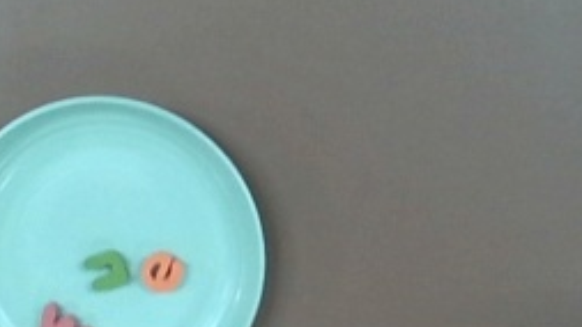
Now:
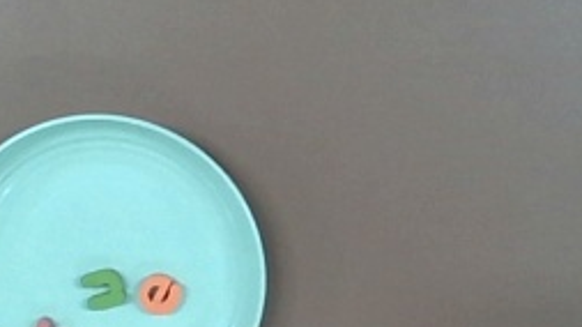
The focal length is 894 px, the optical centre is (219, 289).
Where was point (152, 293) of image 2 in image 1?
[155, 272]
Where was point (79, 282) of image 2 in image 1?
[83, 265]
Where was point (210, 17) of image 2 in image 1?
out of view
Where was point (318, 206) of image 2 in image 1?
[312, 174]
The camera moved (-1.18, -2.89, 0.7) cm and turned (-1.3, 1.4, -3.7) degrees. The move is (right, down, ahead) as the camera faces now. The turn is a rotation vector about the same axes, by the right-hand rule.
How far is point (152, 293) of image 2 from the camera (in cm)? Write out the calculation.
Same point in image 1: (155, 272)
Lens distortion: small
Without the rotation = (155, 272) rotated by (1.3, -1.4, 3.7) degrees = (135, 247)
Shift in y = 247 - 293 = -46 px
Pixels from centre = 247 - 289 = -42 px
Depth = (focal length · move down - pixels from centre · move ahead) / shift = (894 · (-2.89) - (-42) · 0.7) / (-46) = (-2583.66 - (-29.4)) / (-46) = -2554.26 / (-46) = 55.5 cm
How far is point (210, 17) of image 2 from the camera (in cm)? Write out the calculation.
Same point in image 1: out of view, so can't triangulate
Depth by eye ≈ 52.6 cm
